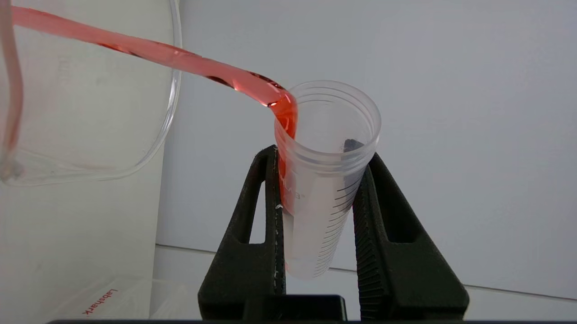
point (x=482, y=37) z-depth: 34.7 cm
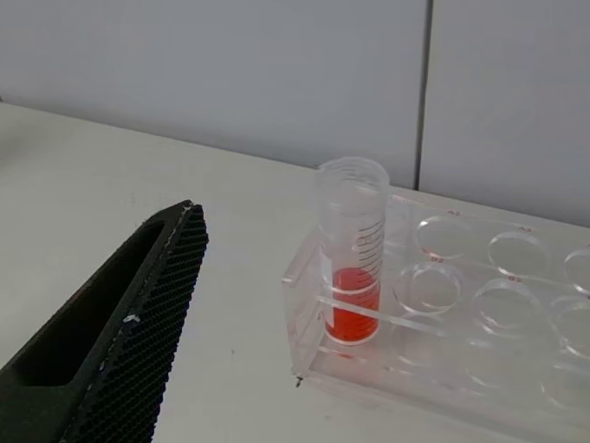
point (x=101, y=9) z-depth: 44.6 cm
